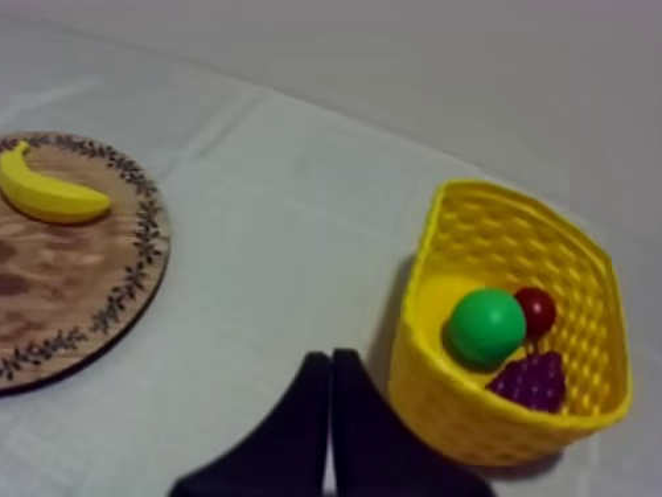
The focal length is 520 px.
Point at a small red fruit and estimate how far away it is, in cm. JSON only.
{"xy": [535, 311], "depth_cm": 42.9}
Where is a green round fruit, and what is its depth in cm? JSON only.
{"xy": [486, 325], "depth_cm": 39.4}
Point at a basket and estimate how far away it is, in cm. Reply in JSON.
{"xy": [448, 398], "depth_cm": 29.1}
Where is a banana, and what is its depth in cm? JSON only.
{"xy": [49, 193], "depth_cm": 37.8}
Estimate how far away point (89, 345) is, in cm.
32.4
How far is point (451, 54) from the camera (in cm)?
58.6
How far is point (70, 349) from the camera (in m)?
0.318
